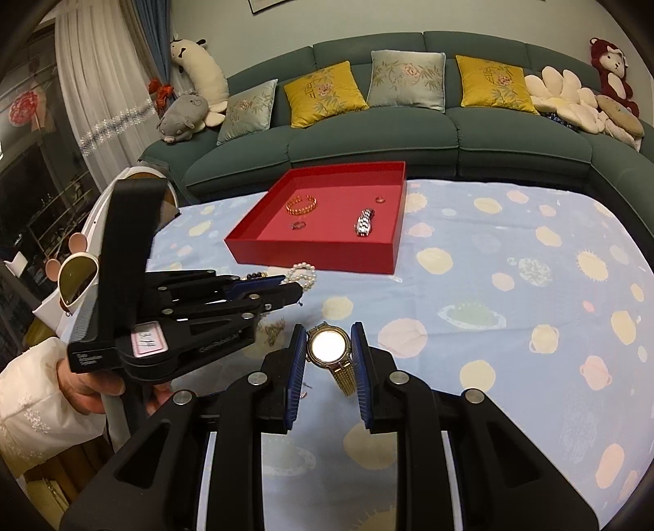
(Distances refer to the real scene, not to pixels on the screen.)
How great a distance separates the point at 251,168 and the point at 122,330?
3.688 feet

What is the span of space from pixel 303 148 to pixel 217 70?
4.464ft

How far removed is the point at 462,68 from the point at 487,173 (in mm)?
694

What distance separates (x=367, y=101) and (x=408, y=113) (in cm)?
32.9

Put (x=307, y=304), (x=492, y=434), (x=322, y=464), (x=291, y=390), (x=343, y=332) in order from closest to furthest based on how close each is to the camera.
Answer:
(x=492, y=434) < (x=291, y=390) < (x=343, y=332) < (x=322, y=464) < (x=307, y=304)

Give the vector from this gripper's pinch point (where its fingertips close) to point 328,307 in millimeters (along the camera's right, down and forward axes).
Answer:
(0, 11, 148)

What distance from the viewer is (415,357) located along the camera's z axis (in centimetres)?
21.0

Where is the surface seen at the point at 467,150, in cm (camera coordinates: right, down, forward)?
(52.6, -42.9, 76.9)

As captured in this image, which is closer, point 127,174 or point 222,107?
point 127,174

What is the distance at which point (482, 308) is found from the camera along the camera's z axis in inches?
8.82

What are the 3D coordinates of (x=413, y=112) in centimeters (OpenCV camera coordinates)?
(38.9, -69.0, 93.5)

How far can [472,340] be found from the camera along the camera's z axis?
0.668ft

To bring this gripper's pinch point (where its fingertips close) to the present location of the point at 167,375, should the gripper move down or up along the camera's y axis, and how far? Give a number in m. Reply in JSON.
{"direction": "down", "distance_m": 0.019}

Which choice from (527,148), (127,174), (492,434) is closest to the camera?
(492,434)

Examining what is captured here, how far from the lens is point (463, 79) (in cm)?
90.3

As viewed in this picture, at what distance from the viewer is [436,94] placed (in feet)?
3.124

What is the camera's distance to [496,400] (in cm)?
15.4

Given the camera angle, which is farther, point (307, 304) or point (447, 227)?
point (447, 227)

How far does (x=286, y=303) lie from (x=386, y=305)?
0.383ft

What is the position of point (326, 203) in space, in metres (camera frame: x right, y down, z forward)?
(-0.001, -0.113, 0.454)

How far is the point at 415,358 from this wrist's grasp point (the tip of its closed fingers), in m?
0.122

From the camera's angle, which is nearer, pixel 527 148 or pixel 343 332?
pixel 343 332

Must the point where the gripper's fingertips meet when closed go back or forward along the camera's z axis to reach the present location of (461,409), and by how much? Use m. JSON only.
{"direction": "back", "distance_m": 0.069}

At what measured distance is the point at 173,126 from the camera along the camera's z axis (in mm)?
1095

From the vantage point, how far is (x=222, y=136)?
1371 millimetres

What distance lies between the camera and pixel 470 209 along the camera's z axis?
34.9cm

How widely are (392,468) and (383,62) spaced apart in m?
1.542
